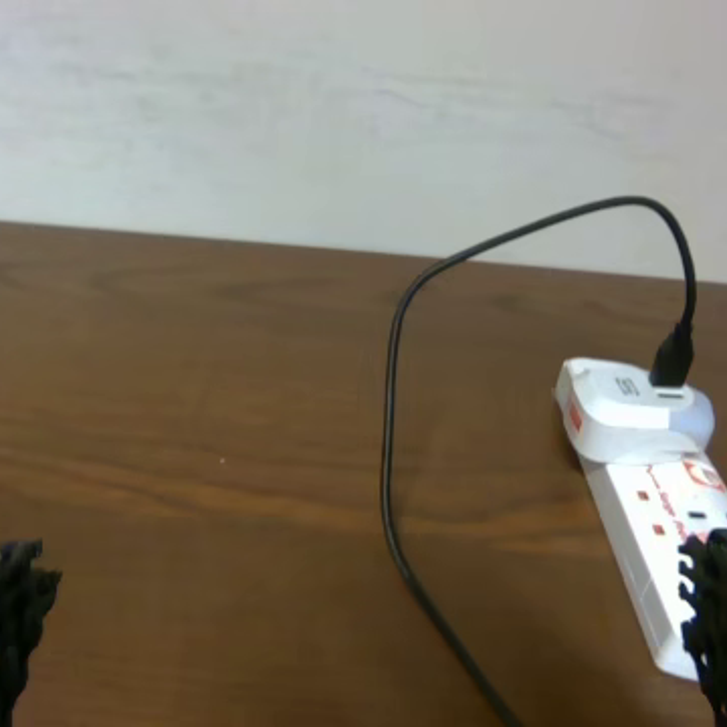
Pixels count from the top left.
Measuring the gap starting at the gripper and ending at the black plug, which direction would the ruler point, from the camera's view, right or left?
Right
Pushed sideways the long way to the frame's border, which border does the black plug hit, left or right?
Left
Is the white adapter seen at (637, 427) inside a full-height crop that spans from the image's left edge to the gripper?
No
